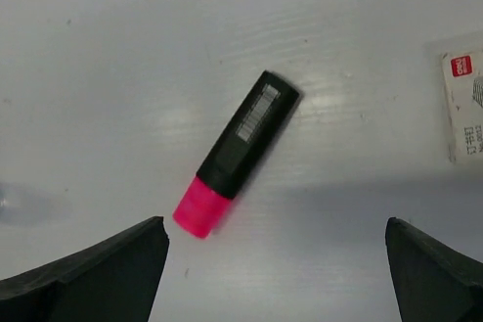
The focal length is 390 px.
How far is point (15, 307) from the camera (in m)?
0.069
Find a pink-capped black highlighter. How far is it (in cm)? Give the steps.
Pixel: (258, 118)
Edge pixels: (185, 230), (284, 81)
Size in pixels = √((284 − 185)² + (230 − 81)²) = 179 px
Physical size ≈ 10.4 cm
Distance = focal length × physical size ÷ size in pixels = 390 × 10.4 ÷ 179 = 22.7 cm
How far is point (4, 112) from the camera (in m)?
0.272
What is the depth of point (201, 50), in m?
0.225
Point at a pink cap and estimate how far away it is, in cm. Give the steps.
Pixel: (201, 207)
Edge pixels: (183, 198), (218, 221)
Size in pixels = √((218 − 183)² + (221 − 198)²) = 42 px
Physical size ≈ 2.5 cm
Distance = focal length × physical size ÷ size in pixels = 390 × 2.5 ÷ 42 = 23.2 cm
